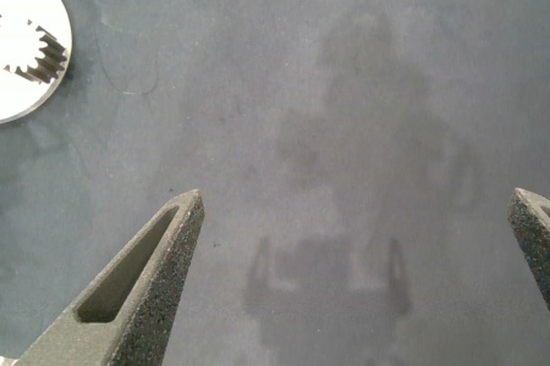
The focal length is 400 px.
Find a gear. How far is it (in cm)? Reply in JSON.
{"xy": [27, 50], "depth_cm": 28.5}
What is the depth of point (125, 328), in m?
0.08
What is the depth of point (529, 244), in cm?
11.2
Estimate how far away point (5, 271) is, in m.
0.32
